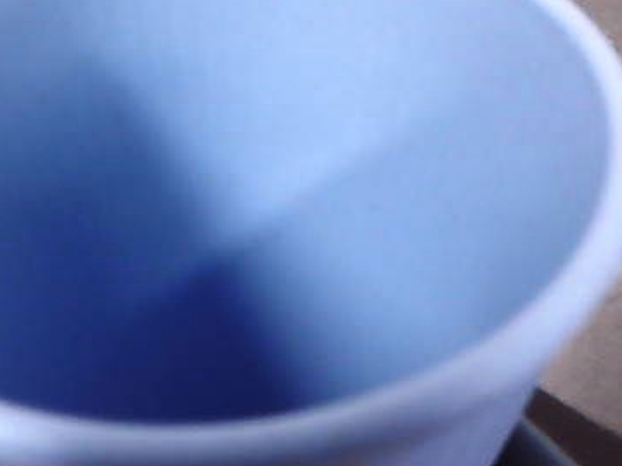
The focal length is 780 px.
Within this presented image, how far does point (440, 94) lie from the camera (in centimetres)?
10.1

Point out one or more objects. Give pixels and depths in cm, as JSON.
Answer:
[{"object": "blue ribbed cup", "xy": [184, 184], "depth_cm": 12.3}]

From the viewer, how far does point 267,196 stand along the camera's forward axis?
12.5cm

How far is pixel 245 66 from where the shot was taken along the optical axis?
0.11 m

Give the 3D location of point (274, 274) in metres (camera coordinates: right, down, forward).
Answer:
(-0.006, 0.007, 0.132)

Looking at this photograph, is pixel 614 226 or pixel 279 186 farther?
pixel 279 186

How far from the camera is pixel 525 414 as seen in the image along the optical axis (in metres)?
0.10

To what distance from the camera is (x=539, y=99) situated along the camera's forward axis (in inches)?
3.34

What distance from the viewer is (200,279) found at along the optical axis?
0.13 meters

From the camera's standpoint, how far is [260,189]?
0.12 metres

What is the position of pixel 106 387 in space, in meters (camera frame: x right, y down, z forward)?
(-0.034, 0.026, 0.129)

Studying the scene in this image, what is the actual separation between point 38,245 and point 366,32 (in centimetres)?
5.6

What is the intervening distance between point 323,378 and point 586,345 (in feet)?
1.16

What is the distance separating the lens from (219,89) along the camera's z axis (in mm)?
115

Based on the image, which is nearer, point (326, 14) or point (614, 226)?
point (614, 226)

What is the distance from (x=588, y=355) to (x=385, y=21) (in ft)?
1.27

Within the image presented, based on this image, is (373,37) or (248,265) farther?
(248,265)
